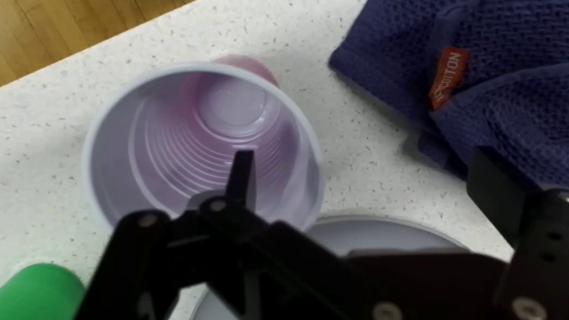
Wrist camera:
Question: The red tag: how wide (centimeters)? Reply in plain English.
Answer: The true width of the red tag is 1.5 centimeters.

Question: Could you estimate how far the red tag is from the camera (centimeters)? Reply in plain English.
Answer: In camera coordinates, the red tag has a depth of 20.6 centimeters.

